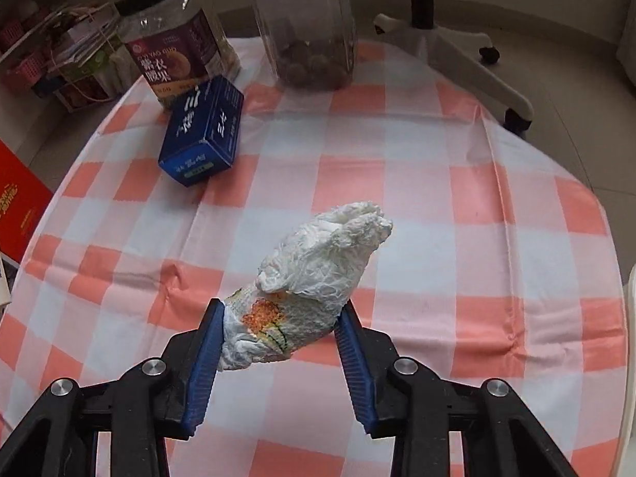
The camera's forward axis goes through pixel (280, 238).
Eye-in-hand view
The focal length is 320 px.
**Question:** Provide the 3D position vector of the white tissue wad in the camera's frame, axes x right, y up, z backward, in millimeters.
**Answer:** (6, -19, -98)

